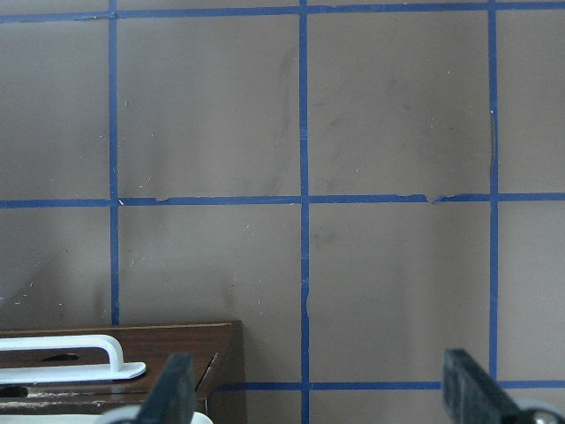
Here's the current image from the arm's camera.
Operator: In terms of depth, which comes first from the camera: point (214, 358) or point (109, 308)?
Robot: point (214, 358)
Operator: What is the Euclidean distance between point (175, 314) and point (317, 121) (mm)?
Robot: 305 millimeters
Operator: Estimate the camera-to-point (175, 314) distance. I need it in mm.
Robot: 527 millimeters
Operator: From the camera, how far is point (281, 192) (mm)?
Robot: 520 millimeters
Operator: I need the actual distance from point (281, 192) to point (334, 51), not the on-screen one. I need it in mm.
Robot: 188 millimeters
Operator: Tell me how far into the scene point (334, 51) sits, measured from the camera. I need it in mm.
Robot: 514 millimeters
